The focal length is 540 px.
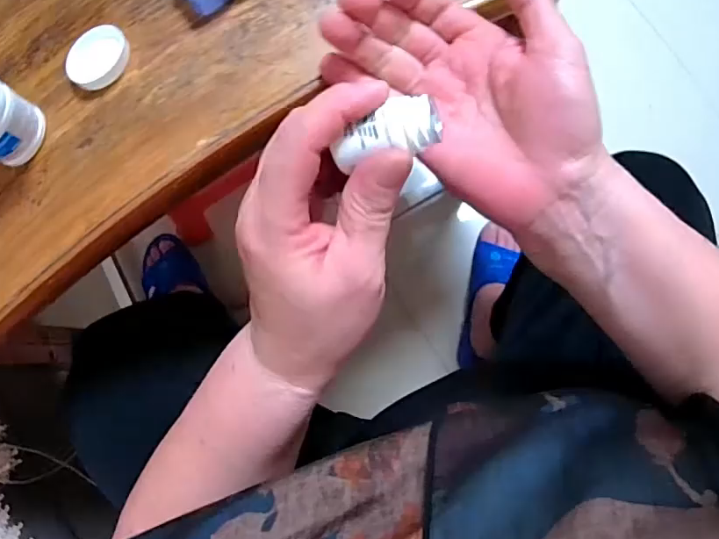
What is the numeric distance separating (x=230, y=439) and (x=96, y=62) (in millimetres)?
232

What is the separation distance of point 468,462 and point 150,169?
0.730ft

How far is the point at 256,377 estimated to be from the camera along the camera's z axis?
0.867 ft

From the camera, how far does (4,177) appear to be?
28.4 centimetres

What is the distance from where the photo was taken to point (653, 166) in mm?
489

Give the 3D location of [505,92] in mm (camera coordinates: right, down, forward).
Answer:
(67, -83, 237)

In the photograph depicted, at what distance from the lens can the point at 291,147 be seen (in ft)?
0.686

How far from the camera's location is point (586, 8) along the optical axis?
97.1 cm

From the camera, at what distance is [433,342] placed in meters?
0.888

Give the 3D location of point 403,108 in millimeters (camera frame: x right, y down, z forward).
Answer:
(17, -65, 213)

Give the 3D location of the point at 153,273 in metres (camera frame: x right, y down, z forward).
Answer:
(-0.346, 0.003, 0.863)

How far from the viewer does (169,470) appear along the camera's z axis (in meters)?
0.292

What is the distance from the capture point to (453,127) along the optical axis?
0.849 ft

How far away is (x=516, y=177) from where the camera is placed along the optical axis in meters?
0.232

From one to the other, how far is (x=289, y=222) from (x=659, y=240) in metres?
0.172
